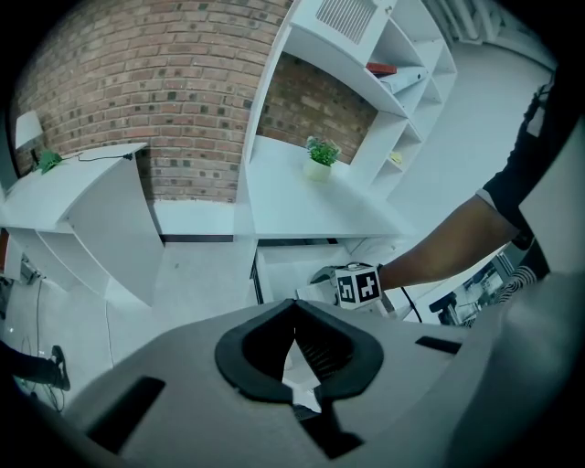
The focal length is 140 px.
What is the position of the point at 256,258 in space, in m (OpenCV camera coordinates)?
(-0.101, 0.074, 0.376)

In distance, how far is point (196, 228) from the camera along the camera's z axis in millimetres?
911

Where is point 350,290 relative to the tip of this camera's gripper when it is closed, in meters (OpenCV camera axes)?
(0.100, 0.056, 0.127)

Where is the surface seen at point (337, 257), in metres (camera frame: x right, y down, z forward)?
(0.182, 0.104, 0.540)

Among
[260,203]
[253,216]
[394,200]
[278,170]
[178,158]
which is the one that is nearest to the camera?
[253,216]

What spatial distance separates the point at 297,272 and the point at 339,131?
90.1 cm

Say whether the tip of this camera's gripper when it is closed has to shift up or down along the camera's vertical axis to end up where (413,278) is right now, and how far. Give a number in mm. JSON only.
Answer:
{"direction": "down", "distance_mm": 43}

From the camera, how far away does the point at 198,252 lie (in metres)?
0.936

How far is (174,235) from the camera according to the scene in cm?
86.0

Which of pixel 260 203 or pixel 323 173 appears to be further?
pixel 323 173

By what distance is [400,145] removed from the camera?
0.753 m

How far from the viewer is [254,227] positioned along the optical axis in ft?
0.881

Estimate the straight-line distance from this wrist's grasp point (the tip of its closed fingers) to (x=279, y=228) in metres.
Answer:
0.192

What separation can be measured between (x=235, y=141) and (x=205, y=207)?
487 mm

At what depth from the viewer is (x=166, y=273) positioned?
0.729 m

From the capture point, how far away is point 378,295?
0.227 metres

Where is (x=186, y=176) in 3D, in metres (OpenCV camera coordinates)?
(-0.629, -0.327, 0.675)

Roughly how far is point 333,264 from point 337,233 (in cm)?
23.3

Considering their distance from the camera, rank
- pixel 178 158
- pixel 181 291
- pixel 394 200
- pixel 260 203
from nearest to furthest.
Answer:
1. pixel 260 203
2. pixel 178 158
3. pixel 181 291
4. pixel 394 200

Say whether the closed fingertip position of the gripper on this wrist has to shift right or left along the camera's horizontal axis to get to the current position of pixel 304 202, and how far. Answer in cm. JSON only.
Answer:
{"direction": "right", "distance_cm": 2.9}

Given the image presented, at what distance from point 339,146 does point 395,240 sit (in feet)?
2.324

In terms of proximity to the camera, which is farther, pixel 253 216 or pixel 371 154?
pixel 371 154

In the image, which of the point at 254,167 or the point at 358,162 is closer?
the point at 254,167

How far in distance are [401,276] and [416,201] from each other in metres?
1.104

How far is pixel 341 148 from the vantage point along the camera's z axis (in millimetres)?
860

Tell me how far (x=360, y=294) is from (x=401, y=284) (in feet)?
0.368

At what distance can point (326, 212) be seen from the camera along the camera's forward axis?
1.372ft
